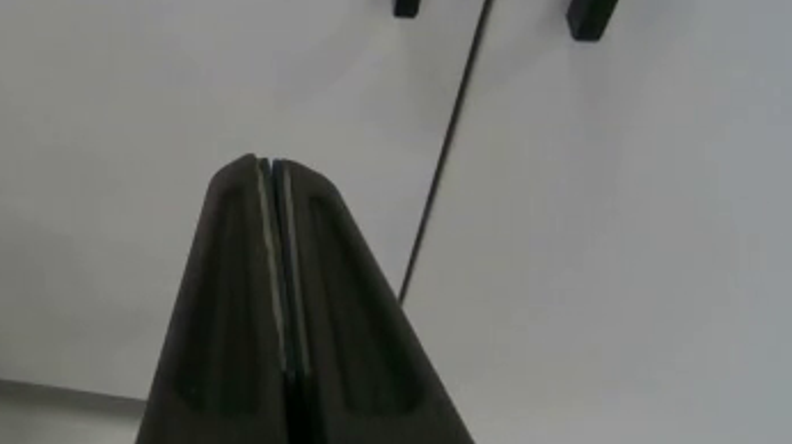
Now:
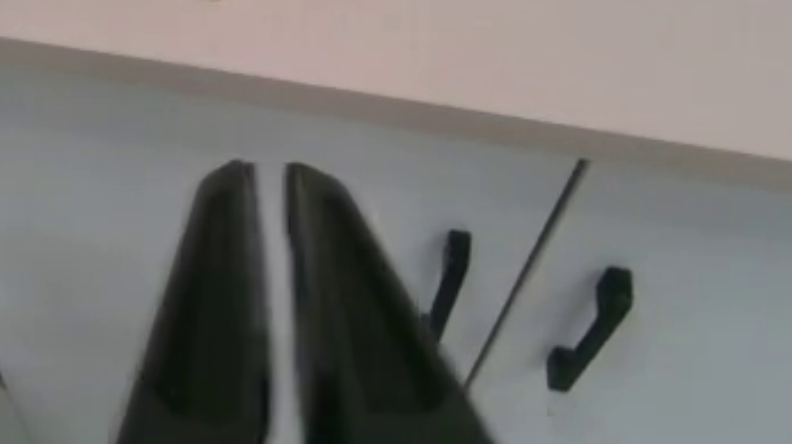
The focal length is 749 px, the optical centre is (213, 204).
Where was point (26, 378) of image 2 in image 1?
out of view
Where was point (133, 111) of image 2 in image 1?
out of view
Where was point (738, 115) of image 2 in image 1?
out of view
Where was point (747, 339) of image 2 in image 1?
out of view
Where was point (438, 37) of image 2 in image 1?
out of view
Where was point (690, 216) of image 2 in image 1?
out of view
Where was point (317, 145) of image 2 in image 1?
out of view
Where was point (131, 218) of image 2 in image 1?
out of view
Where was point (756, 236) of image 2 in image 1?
out of view
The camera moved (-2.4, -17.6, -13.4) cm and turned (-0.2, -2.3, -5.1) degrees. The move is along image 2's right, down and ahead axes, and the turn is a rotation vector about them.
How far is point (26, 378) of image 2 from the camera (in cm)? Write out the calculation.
Match in image 1: out of view, so can't triangulate
Depth ≈ 71.2 cm
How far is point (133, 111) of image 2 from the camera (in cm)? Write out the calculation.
Match in image 1: out of view, so can't triangulate
Depth ≈ 39.1 cm
